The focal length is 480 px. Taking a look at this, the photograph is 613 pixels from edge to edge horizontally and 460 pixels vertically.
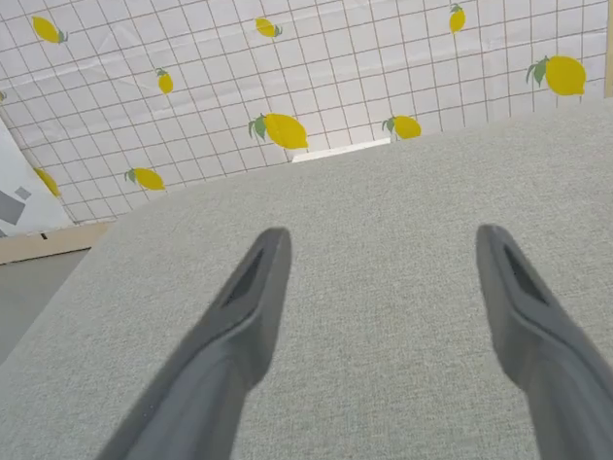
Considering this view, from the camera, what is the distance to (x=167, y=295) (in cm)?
38.0

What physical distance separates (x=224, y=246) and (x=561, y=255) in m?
0.26

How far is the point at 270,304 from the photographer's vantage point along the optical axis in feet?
0.30

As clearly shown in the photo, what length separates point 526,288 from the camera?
93 millimetres

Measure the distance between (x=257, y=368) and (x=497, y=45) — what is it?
0.96 metres

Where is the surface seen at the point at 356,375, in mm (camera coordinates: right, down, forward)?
(27, 80, 262)

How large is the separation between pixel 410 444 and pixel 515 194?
20.6 centimetres

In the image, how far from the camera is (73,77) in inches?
39.52

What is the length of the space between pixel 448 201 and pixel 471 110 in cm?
68.4

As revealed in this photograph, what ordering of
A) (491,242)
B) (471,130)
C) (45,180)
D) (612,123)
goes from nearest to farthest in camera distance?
(491,242), (612,123), (471,130), (45,180)

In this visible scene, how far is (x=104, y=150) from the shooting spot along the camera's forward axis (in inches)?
43.18

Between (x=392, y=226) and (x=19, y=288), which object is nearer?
(x=392, y=226)

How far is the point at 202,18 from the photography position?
90.9cm

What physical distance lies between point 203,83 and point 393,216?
73.7 cm

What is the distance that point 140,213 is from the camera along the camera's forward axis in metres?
0.55

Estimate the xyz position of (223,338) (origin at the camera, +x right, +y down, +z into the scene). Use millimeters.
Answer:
(-13, 18, 80)

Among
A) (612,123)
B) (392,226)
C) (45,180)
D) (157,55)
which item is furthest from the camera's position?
(45,180)

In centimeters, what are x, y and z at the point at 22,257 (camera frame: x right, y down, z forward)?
(-73.2, 6.8, 131.1)

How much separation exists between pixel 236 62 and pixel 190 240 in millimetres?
620

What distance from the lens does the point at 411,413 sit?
0.24 meters

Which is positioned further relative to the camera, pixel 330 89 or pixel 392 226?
pixel 330 89

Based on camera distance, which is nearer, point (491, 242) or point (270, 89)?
point (491, 242)

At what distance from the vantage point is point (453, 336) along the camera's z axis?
0.856 ft
